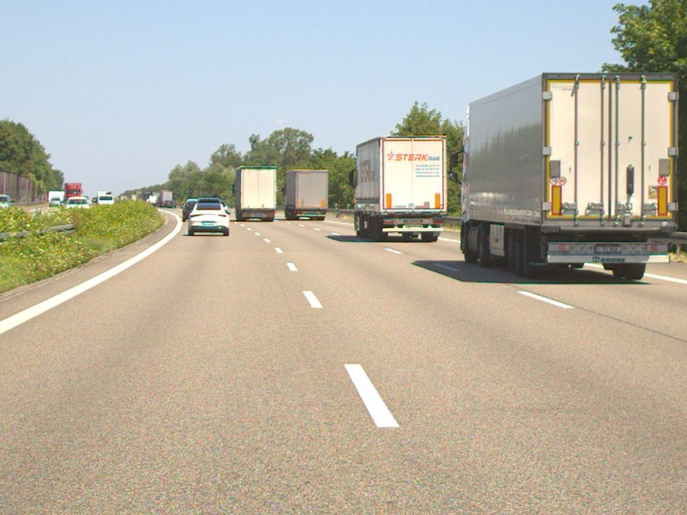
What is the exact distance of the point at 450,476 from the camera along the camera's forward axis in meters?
12.5

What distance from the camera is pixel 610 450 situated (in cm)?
1393

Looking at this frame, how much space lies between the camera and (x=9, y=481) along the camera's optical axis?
1212 cm

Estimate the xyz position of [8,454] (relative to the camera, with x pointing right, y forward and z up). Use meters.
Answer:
(-2.00, 13.51, -1.17)

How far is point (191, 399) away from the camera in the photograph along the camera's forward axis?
677 inches

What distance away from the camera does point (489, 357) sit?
71.9 ft

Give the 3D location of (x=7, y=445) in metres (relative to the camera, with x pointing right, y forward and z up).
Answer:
(-2.06, 13.85, -1.15)

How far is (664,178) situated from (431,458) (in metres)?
28.9

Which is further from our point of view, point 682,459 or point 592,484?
point 682,459

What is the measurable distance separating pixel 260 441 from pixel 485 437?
4.86 ft

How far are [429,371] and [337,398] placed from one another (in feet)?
8.64

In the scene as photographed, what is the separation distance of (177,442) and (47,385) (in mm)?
4474

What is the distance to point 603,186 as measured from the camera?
41.7 m

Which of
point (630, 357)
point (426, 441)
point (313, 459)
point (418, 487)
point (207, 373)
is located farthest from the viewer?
point (630, 357)

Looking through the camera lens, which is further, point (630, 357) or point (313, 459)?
point (630, 357)

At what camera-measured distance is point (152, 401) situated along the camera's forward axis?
17.1 m

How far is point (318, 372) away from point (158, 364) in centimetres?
157

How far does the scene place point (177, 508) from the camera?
11.2m

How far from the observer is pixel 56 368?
2032 centimetres

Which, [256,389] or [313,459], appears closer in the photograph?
[313,459]

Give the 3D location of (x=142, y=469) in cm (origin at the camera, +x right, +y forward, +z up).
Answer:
(-113, 1268, -119)

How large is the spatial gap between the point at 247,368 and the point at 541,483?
838cm

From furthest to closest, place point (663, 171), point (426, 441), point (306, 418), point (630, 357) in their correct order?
1. point (663, 171)
2. point (630, 357)
3. point (306, 418)
4. point (426, 441)
